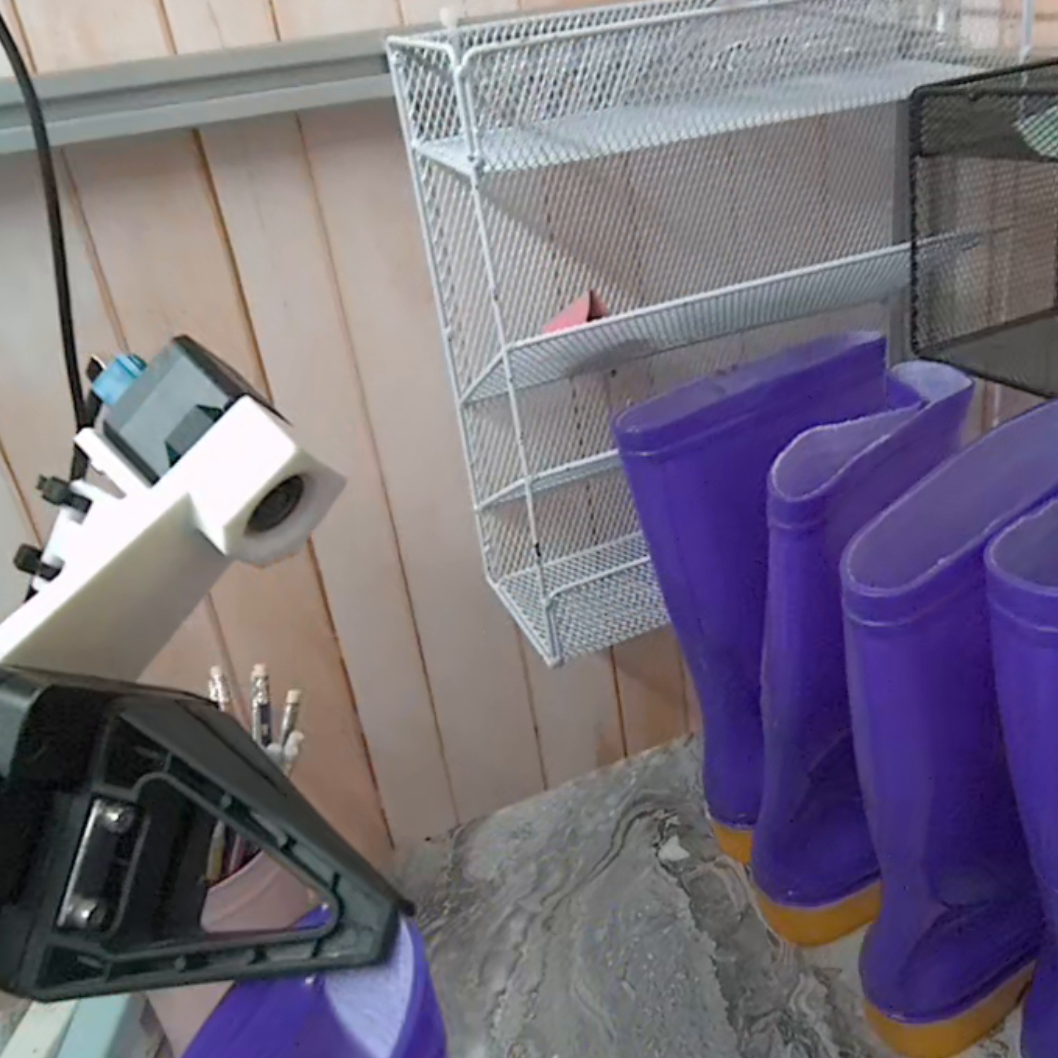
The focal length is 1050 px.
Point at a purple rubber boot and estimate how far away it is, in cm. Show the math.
Location: (952, 945)
Endpoints: (890, 1048), (1001, 425)
Size in the image = sqrt((1001 - 890)**2 + (1048 - 425)**2) = 633 px
Real size ~ 28.2 cm
Depth = focal length * real size / size in the image = 1050 * 28.2 / 633 = 46.8 cm
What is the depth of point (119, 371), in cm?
25.6
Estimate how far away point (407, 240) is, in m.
0.62
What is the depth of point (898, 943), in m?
0.48
